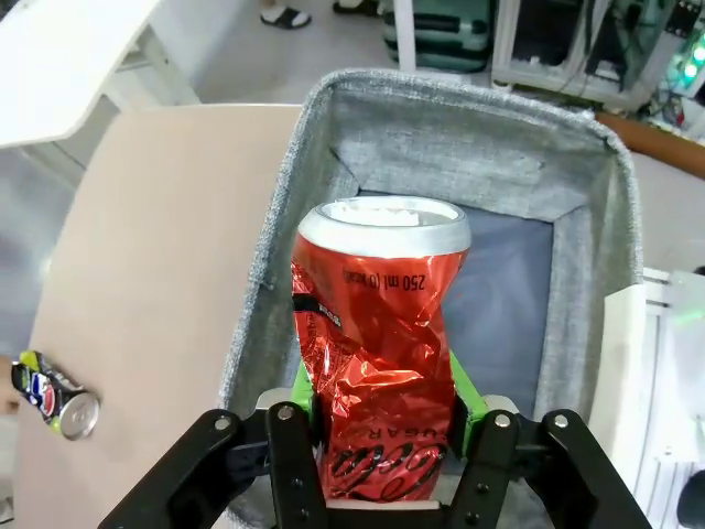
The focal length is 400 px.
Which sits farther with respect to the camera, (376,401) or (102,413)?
(102,413)

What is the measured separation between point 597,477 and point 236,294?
0.958ft

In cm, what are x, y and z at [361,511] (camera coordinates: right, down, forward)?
(0.4, 5.2, 7.6)

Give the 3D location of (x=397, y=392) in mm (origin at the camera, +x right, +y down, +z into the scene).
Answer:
(15, 34, 110)

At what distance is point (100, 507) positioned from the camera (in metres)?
0.254

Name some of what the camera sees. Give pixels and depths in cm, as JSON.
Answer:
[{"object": "basket", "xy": [474, 144], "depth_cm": 26.7}, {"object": "silver printed can", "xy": [55, 398], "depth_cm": 27.4}, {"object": "red can", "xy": [375, 299], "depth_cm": 10.6}]

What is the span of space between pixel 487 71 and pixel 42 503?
155.2 centimetres

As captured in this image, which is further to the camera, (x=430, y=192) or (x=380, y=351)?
(x=430, y=192)

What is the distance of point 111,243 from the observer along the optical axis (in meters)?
0.353

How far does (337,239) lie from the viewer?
105mm

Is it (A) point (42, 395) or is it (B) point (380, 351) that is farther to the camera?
(A) point (42, 395)

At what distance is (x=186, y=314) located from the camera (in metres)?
0.319

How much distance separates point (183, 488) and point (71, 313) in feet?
1.117

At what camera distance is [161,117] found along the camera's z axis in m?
0.406

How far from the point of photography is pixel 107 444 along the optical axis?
277mm

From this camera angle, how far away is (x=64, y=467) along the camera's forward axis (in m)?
0.267

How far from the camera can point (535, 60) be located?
109.6 cm

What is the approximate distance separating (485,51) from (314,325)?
1348mm
